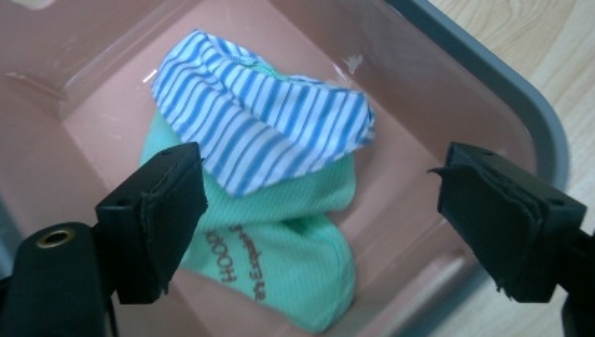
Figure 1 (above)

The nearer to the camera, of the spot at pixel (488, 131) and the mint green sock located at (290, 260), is the spot at pixel (488, 131).
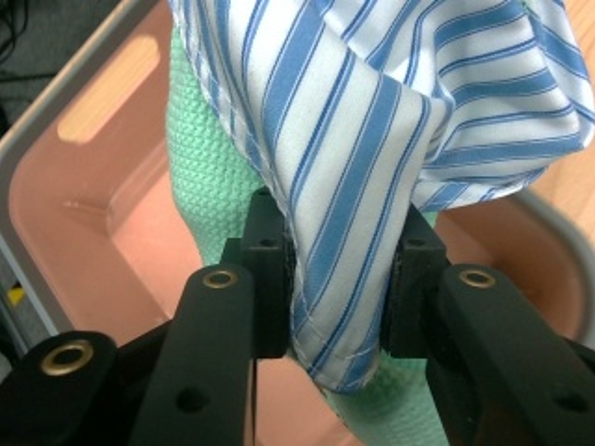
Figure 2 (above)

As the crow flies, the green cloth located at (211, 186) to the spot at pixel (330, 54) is 4.9 centimetres.
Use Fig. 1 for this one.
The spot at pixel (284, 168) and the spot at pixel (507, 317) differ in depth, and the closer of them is the spot at pixel (284, 168).
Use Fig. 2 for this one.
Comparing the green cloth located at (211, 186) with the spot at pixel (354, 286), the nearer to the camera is the spot at pixel (354, 286).
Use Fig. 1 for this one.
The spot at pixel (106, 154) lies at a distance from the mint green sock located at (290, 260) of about 14.8 centimetres.
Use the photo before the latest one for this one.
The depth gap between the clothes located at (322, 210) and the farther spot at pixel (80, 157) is 3.6 centimetres.
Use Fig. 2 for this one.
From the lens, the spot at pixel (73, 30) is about 118.9 centimetres away.
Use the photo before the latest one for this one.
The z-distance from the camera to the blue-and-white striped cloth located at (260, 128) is 16.8 centimetres.
